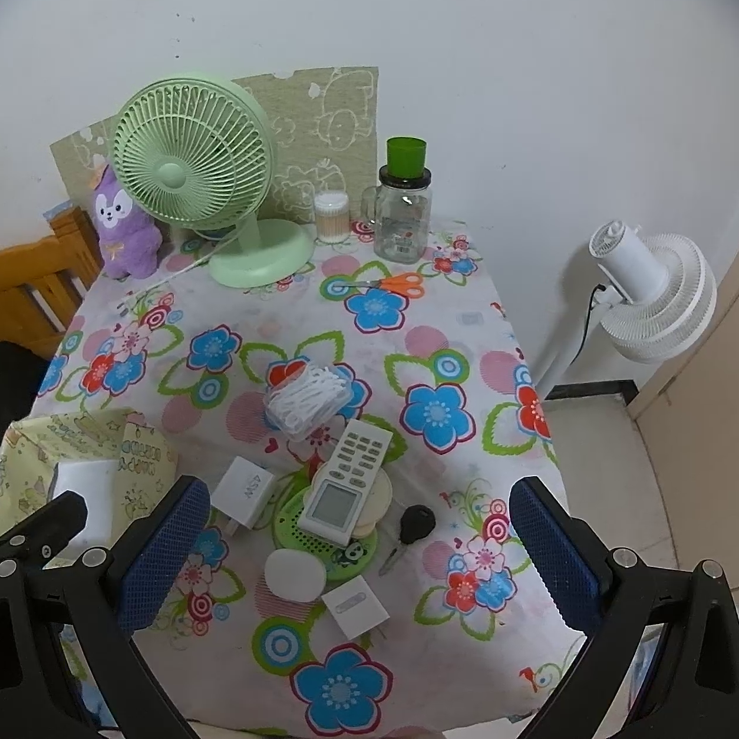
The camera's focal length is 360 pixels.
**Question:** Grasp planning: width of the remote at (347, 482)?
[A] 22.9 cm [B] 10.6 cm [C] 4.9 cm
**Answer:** C

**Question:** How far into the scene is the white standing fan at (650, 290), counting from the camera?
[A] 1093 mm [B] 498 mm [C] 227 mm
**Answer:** B

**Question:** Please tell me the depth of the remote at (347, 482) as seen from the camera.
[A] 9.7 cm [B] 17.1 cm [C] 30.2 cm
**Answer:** C

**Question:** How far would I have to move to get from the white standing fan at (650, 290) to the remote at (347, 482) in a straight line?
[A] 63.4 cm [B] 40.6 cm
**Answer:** A

